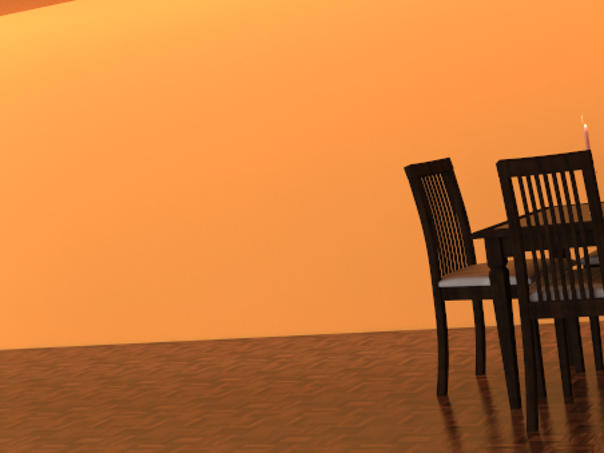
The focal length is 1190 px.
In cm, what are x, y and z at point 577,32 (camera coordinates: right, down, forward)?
(115, -81, 486)

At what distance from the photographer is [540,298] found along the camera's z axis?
340 centimetres

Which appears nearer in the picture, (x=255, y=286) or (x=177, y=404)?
(x=177, y=404)

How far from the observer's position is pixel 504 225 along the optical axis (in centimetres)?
376

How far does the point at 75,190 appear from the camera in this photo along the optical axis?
20.9 feet

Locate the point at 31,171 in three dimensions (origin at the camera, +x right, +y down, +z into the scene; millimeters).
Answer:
(-1429, -295, 6506)

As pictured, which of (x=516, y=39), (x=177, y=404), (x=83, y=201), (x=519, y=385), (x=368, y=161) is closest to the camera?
(x=519, y=385)

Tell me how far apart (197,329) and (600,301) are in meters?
3.11

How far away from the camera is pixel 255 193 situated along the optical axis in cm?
579

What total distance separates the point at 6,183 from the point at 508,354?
3.73 m

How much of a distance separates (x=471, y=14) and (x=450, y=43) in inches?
6.3

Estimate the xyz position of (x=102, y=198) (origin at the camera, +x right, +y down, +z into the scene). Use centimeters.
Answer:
(-102, -15, 629)

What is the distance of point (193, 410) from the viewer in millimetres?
4436

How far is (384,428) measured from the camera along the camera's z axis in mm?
3741

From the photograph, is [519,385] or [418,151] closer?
[519,385]

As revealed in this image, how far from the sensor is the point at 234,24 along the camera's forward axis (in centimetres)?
573

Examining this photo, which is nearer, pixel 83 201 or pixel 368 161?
pixel 368 161

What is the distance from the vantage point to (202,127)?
590 centimetres

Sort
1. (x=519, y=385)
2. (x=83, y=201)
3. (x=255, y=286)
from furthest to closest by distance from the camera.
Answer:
(x=83, y=201) > (x=255, y=286) > (x=519, y=385)

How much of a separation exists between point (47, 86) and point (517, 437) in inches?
150

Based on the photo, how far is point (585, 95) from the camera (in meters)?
4.88

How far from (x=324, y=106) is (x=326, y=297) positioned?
91cm

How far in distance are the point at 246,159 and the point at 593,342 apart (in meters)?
2.27
